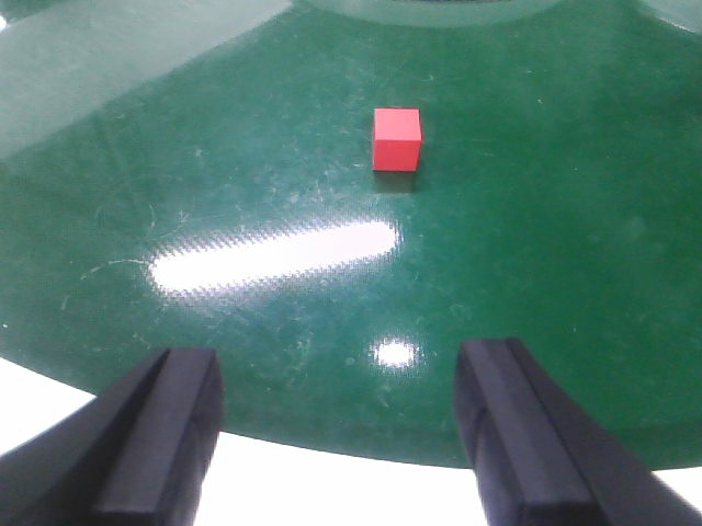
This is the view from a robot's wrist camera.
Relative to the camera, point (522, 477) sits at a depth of 3 inches.
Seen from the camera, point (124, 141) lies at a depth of 18 inches.
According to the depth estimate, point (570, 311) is 14 inches from the camera.
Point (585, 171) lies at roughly 17 inches from the camera.
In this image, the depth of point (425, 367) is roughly 13 inches.
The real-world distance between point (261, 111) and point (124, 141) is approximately 5 inches.
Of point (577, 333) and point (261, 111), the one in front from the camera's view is point (577, 333).
